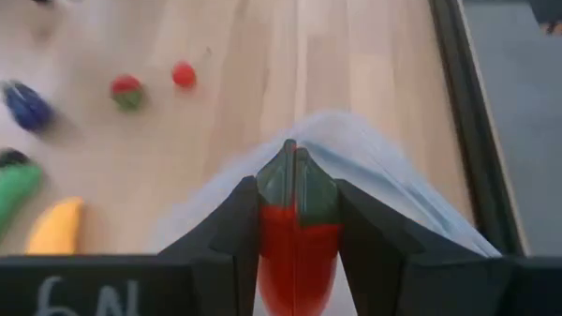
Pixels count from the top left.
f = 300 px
(1) How far am I from the tupperware at (384, 176), measured at the fingertips?
Solution: approx. 19.2 cm
